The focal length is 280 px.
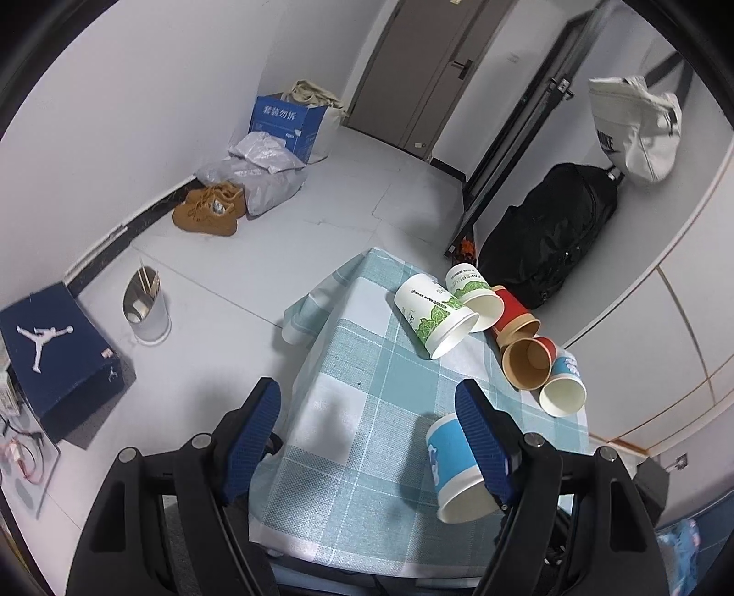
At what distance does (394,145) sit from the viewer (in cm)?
216.5

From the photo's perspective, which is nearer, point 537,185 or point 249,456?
point 249,456

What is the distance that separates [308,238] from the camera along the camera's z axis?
0.992 metres

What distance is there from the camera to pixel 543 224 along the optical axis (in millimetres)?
523

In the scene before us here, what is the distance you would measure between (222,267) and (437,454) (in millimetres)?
801

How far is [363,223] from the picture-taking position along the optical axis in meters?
1.188

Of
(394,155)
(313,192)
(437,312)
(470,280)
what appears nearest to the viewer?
(437,312)

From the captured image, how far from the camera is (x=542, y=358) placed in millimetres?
318

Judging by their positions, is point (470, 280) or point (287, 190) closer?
point (470, 280)

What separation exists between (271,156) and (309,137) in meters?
0.269

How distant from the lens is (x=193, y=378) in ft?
1.834

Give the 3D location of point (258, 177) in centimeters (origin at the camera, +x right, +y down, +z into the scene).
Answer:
(-39.8, -50.5, 92.0)

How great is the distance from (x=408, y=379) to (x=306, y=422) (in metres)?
0.114

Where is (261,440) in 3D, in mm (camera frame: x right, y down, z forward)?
(-36, 45, 87)

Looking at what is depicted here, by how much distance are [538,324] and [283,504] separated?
0.365m

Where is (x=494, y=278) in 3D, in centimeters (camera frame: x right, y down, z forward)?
(32.6, -8.7, 66.4)

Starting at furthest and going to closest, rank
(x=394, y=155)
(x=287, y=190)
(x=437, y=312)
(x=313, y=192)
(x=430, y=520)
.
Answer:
1. (x=394, y=155)
2. (x=313, y=192)
3. (x=287, y=190)
4. (x=437, y=312)
5. (x=430, y=520)

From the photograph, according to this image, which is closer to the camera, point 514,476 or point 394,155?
point 514,476

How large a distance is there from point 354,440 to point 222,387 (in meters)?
0.486

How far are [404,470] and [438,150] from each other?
2.513 m

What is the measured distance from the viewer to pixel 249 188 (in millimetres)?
881

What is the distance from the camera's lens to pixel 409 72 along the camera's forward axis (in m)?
1.641

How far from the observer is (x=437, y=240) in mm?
1341
